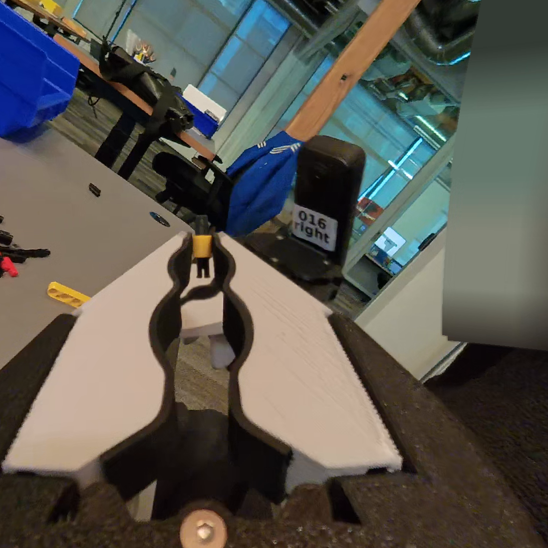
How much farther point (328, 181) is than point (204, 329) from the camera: 0.063 metres.
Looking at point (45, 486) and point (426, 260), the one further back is point (426, 260).
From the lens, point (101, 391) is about 0.071 metres away.
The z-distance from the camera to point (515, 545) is 0.061 metres.
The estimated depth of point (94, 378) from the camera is 0.073 metres.
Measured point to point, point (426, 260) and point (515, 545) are 3.177 metres apart.
